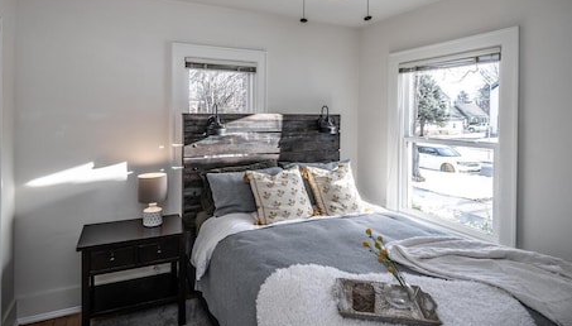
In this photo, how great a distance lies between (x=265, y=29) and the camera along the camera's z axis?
3324 millimetres

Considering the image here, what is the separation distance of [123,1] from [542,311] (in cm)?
327

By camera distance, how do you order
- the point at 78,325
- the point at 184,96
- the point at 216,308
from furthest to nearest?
the point at 184,96
the point at 78,325
the point at 216,308

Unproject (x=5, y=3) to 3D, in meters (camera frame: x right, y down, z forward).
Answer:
(-1.87, -1.06, 2.08)

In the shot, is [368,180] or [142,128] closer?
[142,128]

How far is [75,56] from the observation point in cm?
250

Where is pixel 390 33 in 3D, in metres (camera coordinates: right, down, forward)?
(1.06, -1.34, 3.59)

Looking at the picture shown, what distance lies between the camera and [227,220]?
249cm

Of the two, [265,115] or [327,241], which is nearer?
[327,241]

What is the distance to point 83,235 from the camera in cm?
232

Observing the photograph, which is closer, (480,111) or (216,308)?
(216,308)

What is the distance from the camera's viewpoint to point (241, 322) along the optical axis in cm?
163

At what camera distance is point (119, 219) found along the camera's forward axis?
273 centimetres

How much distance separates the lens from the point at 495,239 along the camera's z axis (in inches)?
113

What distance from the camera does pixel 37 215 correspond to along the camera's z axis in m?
2.44

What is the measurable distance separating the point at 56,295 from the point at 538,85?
388cm

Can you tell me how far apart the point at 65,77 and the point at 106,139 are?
22.0 inches

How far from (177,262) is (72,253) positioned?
87cm

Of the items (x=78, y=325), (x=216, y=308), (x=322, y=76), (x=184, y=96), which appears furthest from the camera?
(x=322, y=76)

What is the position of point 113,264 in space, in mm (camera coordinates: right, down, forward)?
(-1185, 691, 2230)

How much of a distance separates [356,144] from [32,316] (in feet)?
11.3

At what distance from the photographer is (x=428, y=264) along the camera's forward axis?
6.06 feet

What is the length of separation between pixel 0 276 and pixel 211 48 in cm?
232
